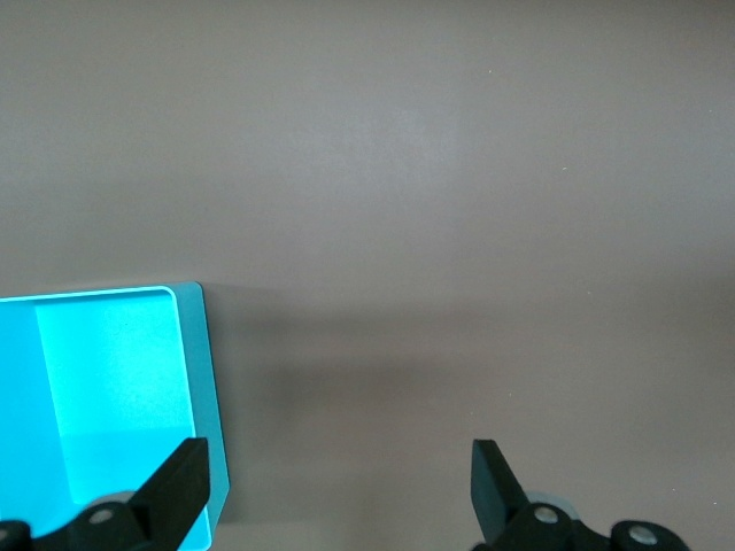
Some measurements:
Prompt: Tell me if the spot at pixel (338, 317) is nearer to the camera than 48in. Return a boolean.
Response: True

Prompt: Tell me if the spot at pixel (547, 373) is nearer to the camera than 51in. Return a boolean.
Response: True

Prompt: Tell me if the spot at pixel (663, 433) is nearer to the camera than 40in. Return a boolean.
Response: True

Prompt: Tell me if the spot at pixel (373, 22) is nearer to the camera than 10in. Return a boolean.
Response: False

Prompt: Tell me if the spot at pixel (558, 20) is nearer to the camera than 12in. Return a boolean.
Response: False

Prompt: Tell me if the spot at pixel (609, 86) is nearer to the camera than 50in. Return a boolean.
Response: True

